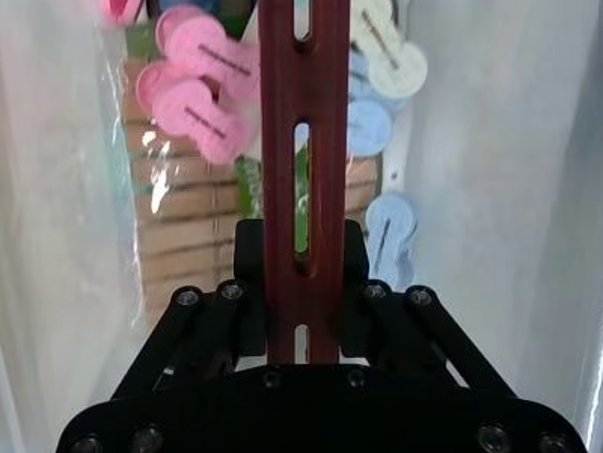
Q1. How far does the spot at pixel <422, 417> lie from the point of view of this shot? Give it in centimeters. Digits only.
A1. 11.9

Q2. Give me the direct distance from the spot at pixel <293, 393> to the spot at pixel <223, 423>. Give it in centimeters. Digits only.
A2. 1.5

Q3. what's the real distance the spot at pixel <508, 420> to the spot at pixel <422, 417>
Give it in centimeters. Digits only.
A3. 1.6

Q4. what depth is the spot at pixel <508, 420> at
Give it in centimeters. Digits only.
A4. 11.9

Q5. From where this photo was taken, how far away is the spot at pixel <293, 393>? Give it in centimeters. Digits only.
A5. 12.3

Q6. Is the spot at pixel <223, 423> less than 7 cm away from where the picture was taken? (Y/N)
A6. N

